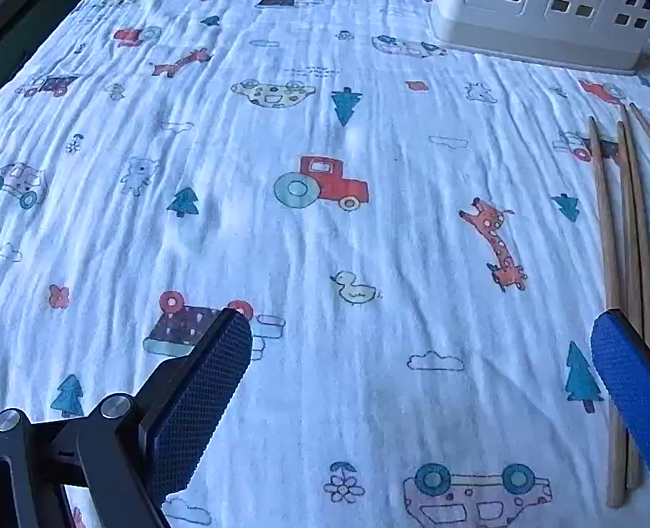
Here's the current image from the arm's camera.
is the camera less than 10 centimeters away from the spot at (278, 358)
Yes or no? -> no
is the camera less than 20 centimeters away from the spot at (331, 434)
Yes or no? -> yes
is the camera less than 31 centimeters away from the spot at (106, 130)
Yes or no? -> yes
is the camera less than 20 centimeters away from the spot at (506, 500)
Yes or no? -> yes
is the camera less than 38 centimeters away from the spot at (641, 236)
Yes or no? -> yes
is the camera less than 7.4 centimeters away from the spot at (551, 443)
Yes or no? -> no
